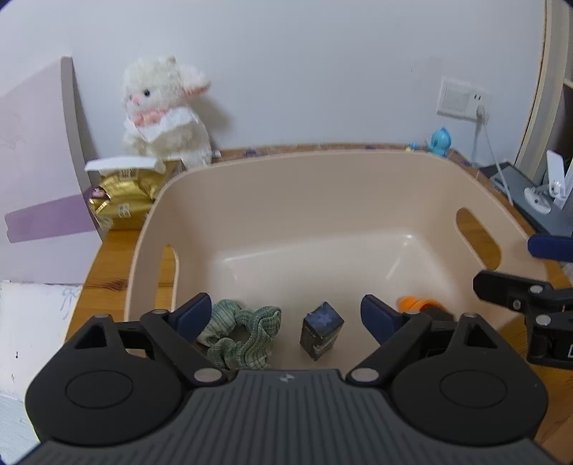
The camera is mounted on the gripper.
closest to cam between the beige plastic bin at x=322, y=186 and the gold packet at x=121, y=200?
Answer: The beige plastic bin is the nearer one.
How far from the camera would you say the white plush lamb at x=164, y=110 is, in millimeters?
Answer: Depth: 346 mm.
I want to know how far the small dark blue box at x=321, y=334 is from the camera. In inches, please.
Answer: Maybe 6.9 in.
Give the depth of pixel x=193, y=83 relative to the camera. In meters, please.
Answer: Its depth is about 0.346 m.
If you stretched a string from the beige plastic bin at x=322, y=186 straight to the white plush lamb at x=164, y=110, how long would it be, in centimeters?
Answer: About 27.4 cm, straight-line.
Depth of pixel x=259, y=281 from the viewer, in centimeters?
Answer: Depth: 27.6 cm.
